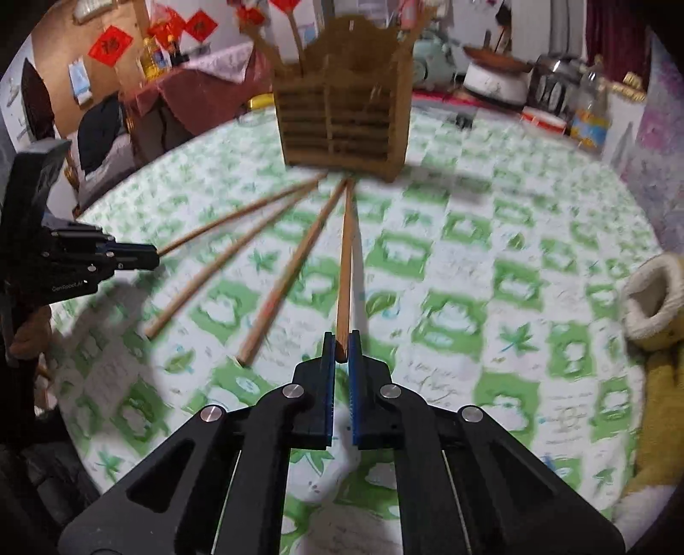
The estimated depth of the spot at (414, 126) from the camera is 41 cm.
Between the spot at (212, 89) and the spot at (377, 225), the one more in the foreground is the spot at (377, 225).
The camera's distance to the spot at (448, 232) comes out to 20 cm.
